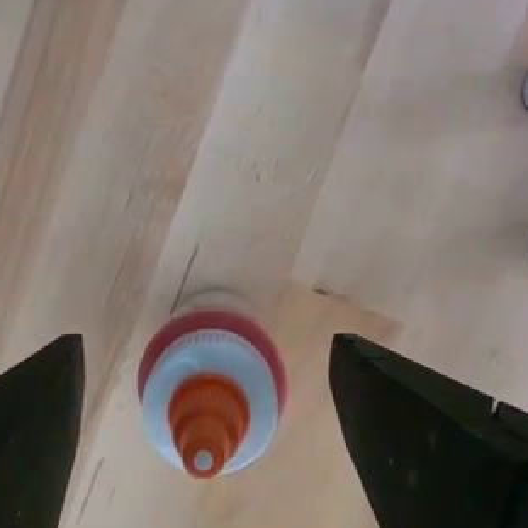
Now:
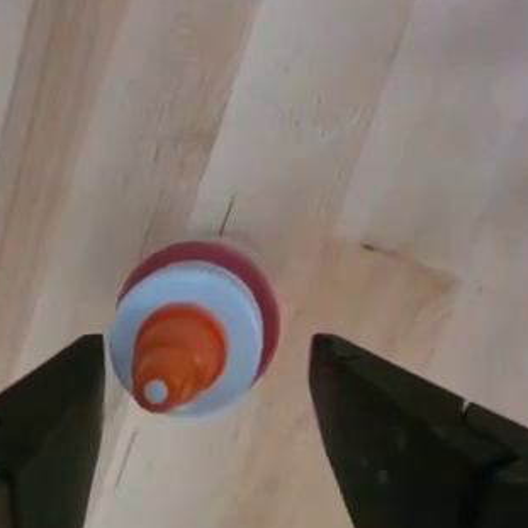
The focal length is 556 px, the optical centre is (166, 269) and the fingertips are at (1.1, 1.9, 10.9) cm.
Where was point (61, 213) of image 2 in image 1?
[37, 252]
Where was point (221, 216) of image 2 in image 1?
[186, 260]
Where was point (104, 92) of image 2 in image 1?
[81, 141]
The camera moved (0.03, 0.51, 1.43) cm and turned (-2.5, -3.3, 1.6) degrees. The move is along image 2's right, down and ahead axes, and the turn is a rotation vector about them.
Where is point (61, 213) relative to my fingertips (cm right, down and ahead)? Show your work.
Match in image 1: (37, 252)
Lens distortion: small, but there's too little parallax to triangulate reliably
Depth by eye ≈ 19.6 cm
Right of the camera = (x − centre x) × depth / focal length = (61 − 166) × 19.6 / 556 = -3.7 cm
Down from the camera = (y − centre y) × depth / focal length = (213 − 269) × 19.6 / 556 = -2.0 cm
Offset = (right, down, depth) − fingertips = (-3.7, -2.0, 19.6) − (1.1, 1.9, 10.9) = (-4.8, -3.9, 8.7) cm
Is that point where the fingertips would close? no
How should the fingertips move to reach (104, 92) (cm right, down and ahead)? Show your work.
Match in image 1: (81, 141)
Lens distortion: small
Without the rotation = (81, 141) rotated by (2.5, 3.3, -1.6) degrees = (109, 118)
Shift in y = 118 − 92 = 26 px
Pixels from centre = 118 − 269 = -151 px
Depth = (focal length × move down − pixels from centre × move ahead) / shift = (556 × 0.51 − (-151) × 1.43) / 26 = (283.56 − (-215.93)) / 26 = 499.49 / 26 = 19.2 cm
Right of the camera = (x − centre x) × depth / focal length = (104 − 166) × 19.2 / 556 = -2.1 cm
Down from the camera = (y − centre y) × depth / focal length = (92 − 269) × 19.2 / 556 = -6.1 cm
Offset = (right, down, depth) − fingertips = (-2.1, -6.1, 19.2) − (1.1, 1.9, 10.9) = (-3.2, -8.0, 8.3) cm
Is that point where the fingertips would close? no
